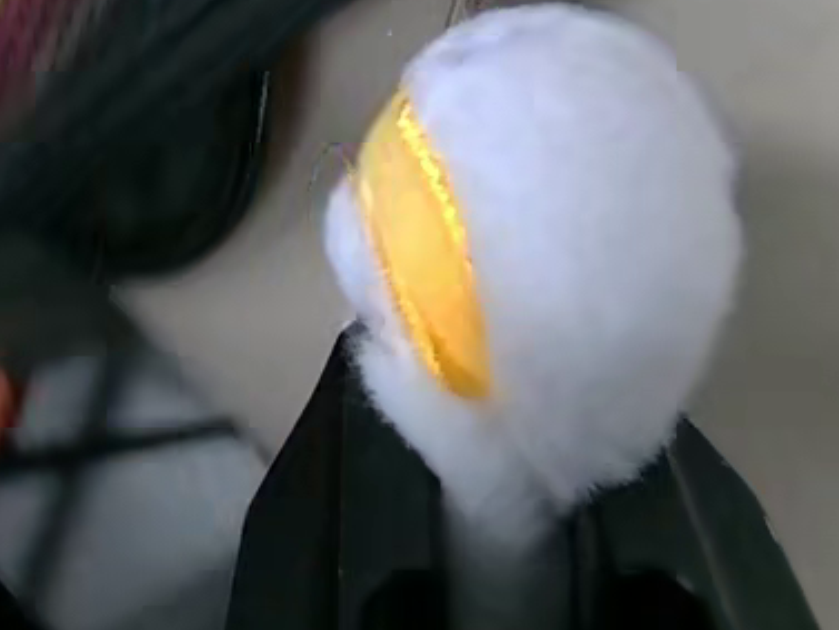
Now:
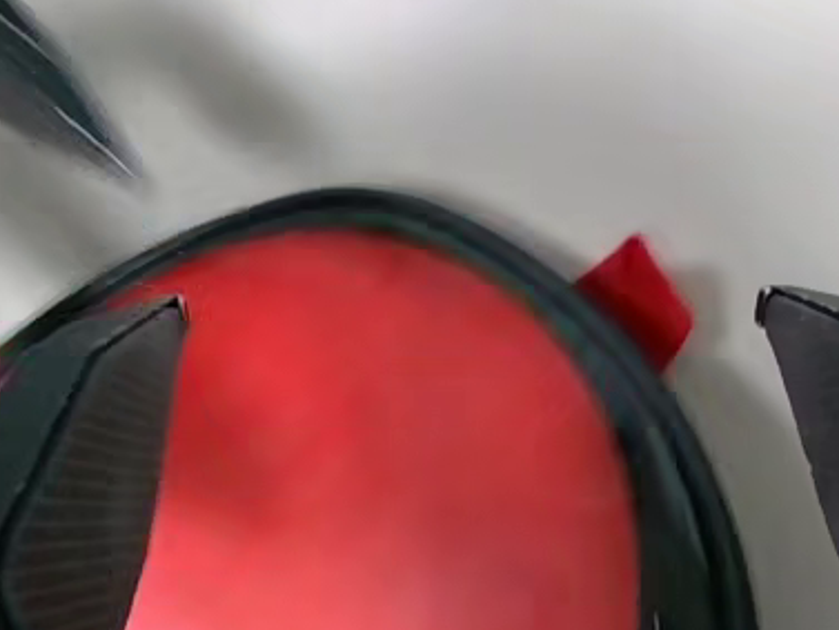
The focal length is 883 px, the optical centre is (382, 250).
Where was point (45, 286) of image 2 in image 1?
out of view
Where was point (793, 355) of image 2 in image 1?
on the gripper
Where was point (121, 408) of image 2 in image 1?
on the gripper
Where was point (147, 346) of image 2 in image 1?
on the gripper
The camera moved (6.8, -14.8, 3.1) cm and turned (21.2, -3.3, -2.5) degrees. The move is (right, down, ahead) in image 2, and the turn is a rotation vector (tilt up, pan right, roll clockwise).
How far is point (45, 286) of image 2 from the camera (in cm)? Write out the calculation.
In image 1: out of view, so can't triangulate
Depth by eye ≈ 22.4 cm
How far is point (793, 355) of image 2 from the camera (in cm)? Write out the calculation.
In image 1: it moves with the camera, so can't triangulate
Depth by eye ≈ 9.9 cm
